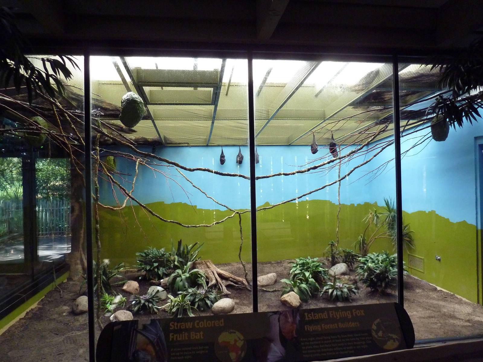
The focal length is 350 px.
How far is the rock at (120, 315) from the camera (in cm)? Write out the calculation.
Edge pixels: (109, 317), (133, 316)
Physical size: about 23.3 cm
Size in the image = sqrt((133 - 109)^2 + (317 - 316)^2) = 24 px
Distance from the camera = focal length * physical size / size in the image = 350 * 23.3 / 24 = 339.8 cm
